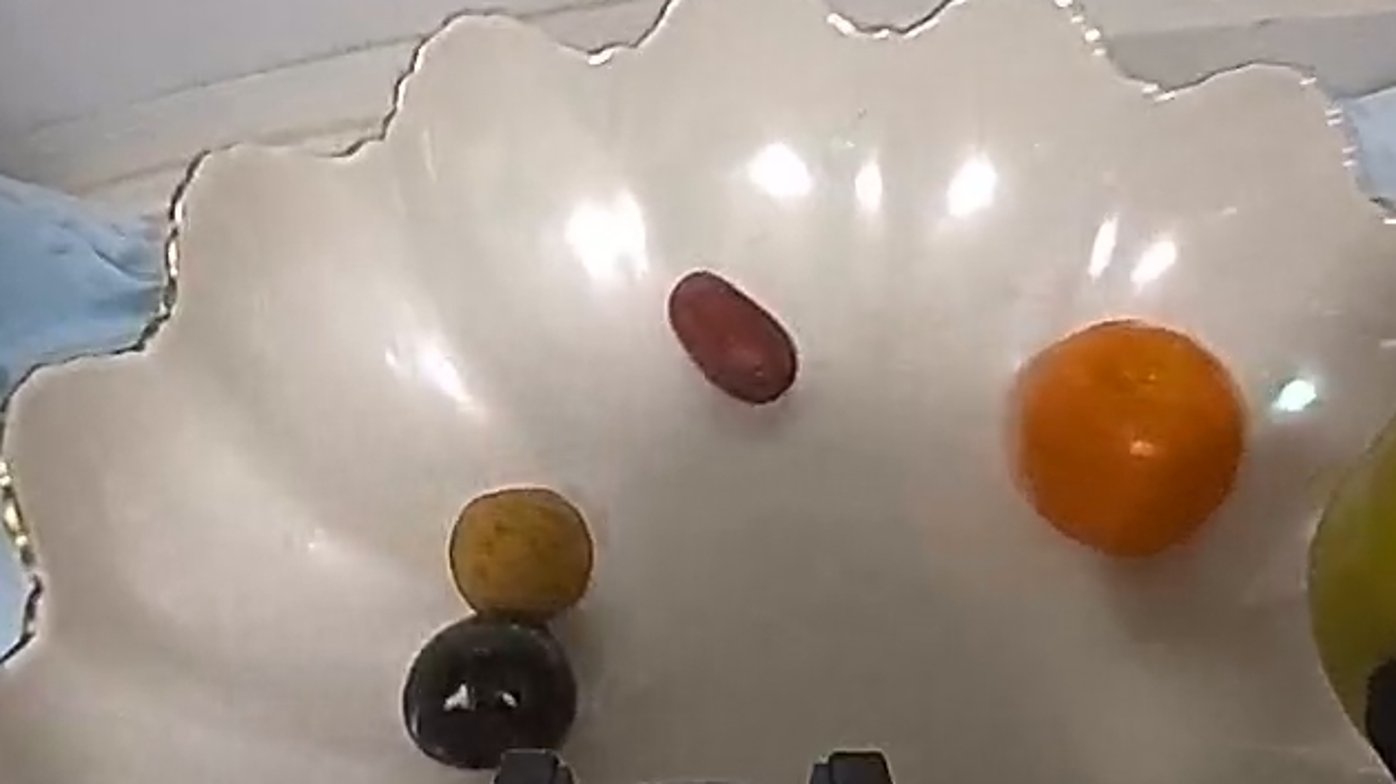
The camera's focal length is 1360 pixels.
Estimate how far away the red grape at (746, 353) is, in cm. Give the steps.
Real size ~ 3.2 cm
Opposite edges: (670, 293), (790, 388)
Apparent size = sqrt((790 - 670)**2 + (388 - 293)**2) = 153 px
Depth = focal length * real size / apparent size = 1360 * 3.2 / 153 = 28.4 cm
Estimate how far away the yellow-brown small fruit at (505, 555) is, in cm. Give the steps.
Real size ~ 2.6 cm
Opposite edges: (448, 555), (594, 555)
Apparent size = 594 - 448 = 146 px
Depth = focal length * real size / apparent size = 1360 * 2.6 / 146 = 24.2 cm
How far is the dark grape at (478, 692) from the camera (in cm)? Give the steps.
Real size ~ 2.9 cm
Opposite edges: (402, 714), (573, 666)
Apparent size = sqrt((573 - 402)**2 + (714 - 666)**2) = 178 px
Depth = focal length * real size / apparent size = 1360 * 2.9 / 178 = 22.2 cm
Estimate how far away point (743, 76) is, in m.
0.29
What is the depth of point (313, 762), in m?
0.22
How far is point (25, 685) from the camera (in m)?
0.18
